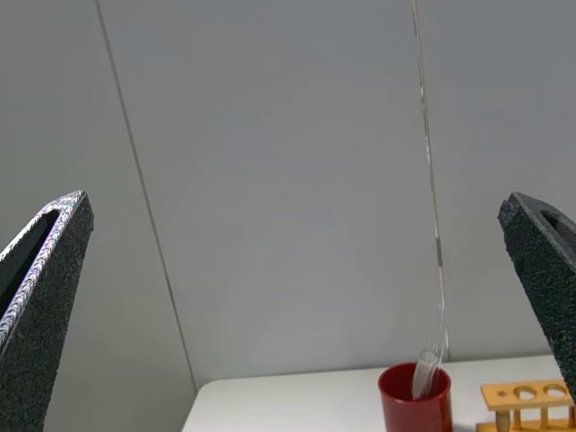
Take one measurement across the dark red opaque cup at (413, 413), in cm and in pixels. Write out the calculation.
Actual span ≈ 7.4 cm
Opposite edges: (383, 415), (450, 411)
Span in the image = √((450 − 383)² + (415 − 411)²) = 67 px
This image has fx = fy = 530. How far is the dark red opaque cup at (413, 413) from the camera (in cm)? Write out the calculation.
Distance from the camera = focal length × actual span / span in the image = 530 × 7.4 / 67 = 58.5 cm
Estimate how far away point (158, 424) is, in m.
0.936
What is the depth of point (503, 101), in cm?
66.0
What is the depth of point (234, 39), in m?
0.697
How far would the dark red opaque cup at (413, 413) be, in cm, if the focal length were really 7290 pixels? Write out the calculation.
Distance from the camera = focal length × actual span / span in the image = 7290 × 7.4 / 67 = 805.2 cm
